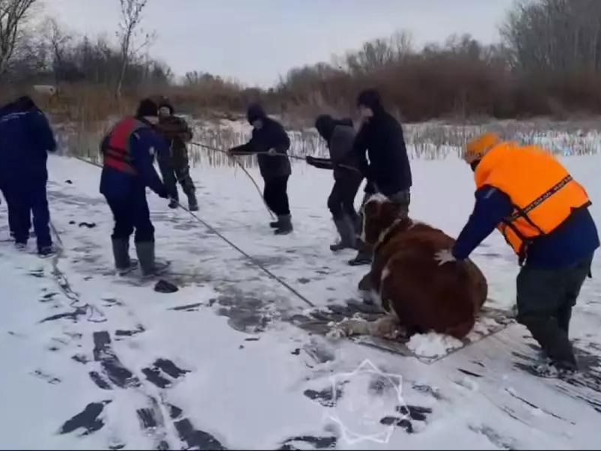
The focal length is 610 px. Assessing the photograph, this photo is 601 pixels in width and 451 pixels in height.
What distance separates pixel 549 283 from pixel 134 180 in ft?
12.1

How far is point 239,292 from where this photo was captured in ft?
17.6

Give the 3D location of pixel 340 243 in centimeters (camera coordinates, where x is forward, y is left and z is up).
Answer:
(694, -45, -21)

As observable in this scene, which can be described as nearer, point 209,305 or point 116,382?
point 116,382

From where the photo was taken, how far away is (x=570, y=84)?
1157 inches

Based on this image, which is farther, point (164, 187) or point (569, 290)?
point (164, 187)

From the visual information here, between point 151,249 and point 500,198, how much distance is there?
3539 millimetres

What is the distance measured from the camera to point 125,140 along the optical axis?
5554 millimetres

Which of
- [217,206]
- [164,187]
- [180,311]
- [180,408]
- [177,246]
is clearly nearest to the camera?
[180,408]

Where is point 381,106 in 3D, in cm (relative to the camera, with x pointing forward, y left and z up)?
(585, -77, 114)

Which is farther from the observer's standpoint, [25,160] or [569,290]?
[25,160]

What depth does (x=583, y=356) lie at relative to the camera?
409cm

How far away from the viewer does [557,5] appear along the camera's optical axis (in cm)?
3825

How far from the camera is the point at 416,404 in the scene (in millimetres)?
3318

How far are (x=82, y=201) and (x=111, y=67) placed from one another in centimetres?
2060

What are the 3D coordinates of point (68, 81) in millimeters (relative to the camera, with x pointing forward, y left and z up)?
(29989, 11362, 7057)

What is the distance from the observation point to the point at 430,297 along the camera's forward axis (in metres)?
3.99

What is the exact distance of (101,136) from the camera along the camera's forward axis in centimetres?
1622

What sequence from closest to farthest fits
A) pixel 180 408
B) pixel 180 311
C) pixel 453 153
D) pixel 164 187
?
pixel 180 408 < pixel 180 311 < pixel 164 187 < pixel 453 153

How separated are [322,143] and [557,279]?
1355 centimetres

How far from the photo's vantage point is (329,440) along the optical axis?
9.70 feet

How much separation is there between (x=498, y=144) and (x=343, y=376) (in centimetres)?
165

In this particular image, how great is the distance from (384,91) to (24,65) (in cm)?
1803
